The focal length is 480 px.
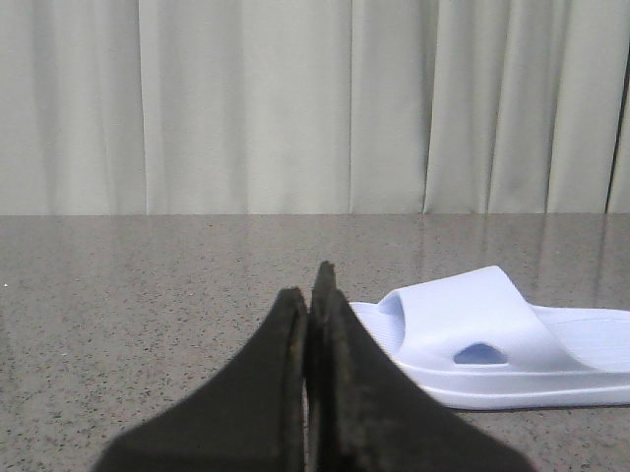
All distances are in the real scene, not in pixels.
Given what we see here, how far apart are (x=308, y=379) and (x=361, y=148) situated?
0.654 metres

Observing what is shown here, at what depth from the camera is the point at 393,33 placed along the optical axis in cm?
70.6

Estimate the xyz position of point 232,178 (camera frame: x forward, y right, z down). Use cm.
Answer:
(75.6, -13.0, -5.6)

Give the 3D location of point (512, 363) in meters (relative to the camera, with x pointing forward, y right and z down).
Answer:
(0.288, 0.116, 0.088)

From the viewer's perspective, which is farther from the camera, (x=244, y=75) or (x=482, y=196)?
(x=482, y=196)

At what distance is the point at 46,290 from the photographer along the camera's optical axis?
0.469 metres

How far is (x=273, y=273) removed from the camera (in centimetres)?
51.3

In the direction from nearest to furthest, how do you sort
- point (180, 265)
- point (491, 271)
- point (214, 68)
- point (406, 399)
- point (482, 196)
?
point (406, 399) < point (491, 271) < point (180, 265) < point (214, 68) < point (482, 196)

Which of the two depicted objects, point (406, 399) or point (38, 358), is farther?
point (38, 358)

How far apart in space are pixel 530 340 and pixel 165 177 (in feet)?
1.975

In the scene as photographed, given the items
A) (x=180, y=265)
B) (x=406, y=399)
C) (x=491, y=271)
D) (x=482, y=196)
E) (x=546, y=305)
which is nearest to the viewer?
(x=406, y=399)

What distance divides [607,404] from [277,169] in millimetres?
551

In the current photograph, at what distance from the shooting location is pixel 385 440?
0.061 meters

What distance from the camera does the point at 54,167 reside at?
741mm

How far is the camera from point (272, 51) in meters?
0.710

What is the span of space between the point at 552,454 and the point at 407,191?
0.536 m

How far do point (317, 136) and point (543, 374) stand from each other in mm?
519

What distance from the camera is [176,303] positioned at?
0.438m

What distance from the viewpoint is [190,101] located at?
2.371ft

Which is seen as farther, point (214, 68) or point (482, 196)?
point (482, 196)

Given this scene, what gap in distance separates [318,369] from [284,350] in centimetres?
2.1

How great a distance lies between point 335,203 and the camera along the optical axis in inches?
30.28

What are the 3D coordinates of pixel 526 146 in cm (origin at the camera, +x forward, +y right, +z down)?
(76.0, 32.9, -10.7)
